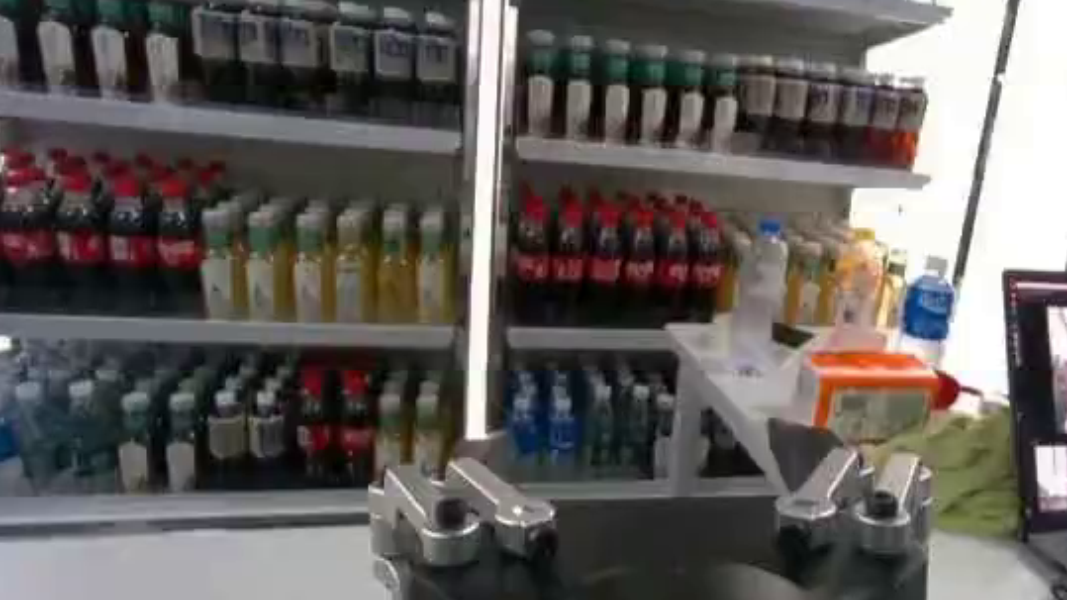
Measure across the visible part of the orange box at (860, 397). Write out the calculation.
Physical size ≈ 15.6 cm
Opposite edges: (794, 397), (933, 397)
Apparent size = 933 − 794 = 139 px
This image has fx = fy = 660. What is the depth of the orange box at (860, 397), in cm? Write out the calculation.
Distance from the camera = focal length × physical size / apparent size = 660 × 15.6 / 139 = 74.1 cm
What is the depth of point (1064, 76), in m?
2.081
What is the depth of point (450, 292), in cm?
123.4
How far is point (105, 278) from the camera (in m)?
1.111
